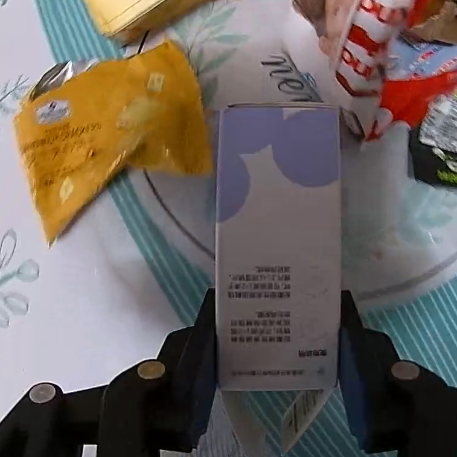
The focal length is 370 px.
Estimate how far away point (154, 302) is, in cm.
14.1
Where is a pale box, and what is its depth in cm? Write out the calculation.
Position in the image: (279, 243)
Opposite edges: (215, 247), (340, 247)
Apparent size = 340 - 215 = 125 px
Real size ≈ 3.7 cm
Distance = focal length * real size / apparent size = 370 * 3.7 / 125 = 11.0 cm
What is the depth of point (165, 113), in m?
0.129
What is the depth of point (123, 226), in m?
0.145
